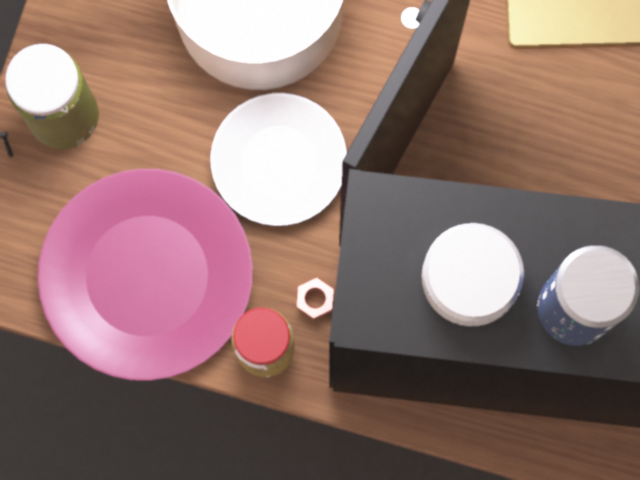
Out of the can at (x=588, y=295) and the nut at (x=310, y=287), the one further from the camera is the nut.
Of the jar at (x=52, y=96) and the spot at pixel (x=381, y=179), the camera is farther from the jar at (x=52, y=96).
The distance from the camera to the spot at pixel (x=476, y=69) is 1.8 m.
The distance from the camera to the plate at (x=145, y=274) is 1.8 m.
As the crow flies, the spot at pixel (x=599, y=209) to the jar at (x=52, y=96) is 0.6 m.
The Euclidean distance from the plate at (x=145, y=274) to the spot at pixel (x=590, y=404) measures 0.5 m.
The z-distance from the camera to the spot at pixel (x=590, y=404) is 1.6 m.
